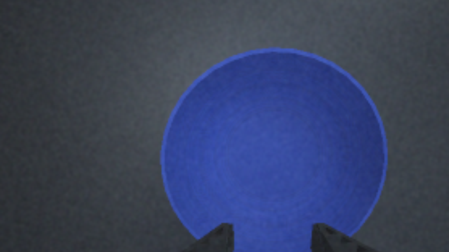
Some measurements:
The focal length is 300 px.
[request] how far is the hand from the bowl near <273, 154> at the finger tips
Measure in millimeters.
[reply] 133 mm.
